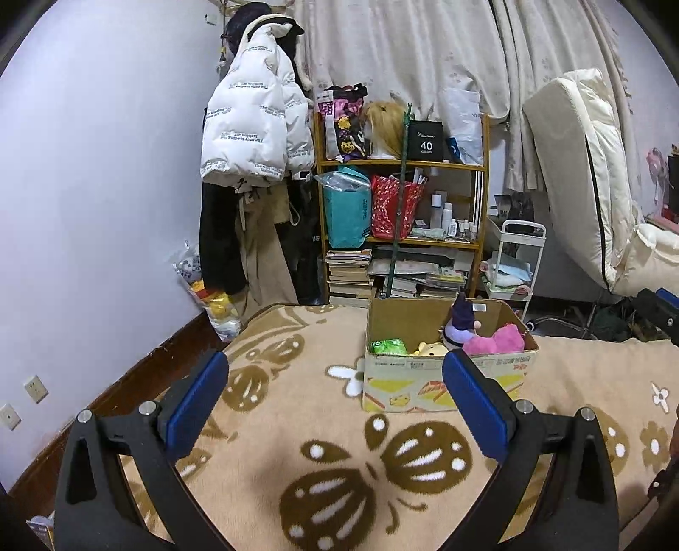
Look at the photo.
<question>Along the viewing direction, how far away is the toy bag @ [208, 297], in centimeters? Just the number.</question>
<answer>106.0</answer>
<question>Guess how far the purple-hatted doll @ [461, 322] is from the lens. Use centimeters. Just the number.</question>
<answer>35.7</answer>
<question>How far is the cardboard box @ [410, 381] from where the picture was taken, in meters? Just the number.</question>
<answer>0.297</answer>
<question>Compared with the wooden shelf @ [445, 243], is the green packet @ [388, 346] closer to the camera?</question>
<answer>Yes</answer>
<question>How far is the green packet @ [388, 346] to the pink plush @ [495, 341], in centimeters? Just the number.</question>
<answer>17.2</answer>
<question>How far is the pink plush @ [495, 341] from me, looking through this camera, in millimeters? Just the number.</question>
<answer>304</answer>
